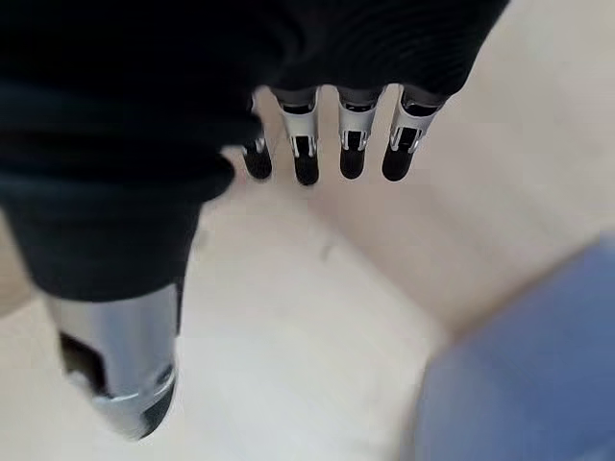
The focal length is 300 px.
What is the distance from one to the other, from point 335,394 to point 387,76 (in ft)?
1.002

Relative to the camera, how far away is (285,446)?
0.269 meters

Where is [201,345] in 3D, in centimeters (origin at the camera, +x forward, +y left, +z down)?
(29.0, 8.8, 9.8)

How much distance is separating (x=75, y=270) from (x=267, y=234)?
340 millimetres

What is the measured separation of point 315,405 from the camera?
0.298 metres

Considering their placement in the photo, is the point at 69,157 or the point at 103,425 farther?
the point at 103,425

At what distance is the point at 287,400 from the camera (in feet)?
0.954

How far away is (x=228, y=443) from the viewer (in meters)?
0.256

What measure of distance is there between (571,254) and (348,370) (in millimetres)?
260

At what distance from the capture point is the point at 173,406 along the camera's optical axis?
25.7 centimetres

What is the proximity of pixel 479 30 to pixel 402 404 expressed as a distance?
355 mm

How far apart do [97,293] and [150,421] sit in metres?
0.045

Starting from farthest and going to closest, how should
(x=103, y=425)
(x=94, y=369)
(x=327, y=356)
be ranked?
(x=327, y=356) → (x=103, y=425) → (x=94, y=369)

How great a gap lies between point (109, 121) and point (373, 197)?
0.374 meters

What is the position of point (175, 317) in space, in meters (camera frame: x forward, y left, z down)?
(0.068, 0.027, 0.017)

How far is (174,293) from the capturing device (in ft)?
0.208

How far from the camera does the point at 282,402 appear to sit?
0.944 ft

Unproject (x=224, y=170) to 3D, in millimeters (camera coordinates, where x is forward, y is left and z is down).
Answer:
(59, 13, -14)

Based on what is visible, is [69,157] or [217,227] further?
[217,227]

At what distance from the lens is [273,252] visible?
14.91 inches

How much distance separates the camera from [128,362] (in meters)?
0.062

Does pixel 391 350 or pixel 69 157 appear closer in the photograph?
pixel 69 157

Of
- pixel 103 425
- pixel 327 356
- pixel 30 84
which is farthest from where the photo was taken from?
pixel 327 356
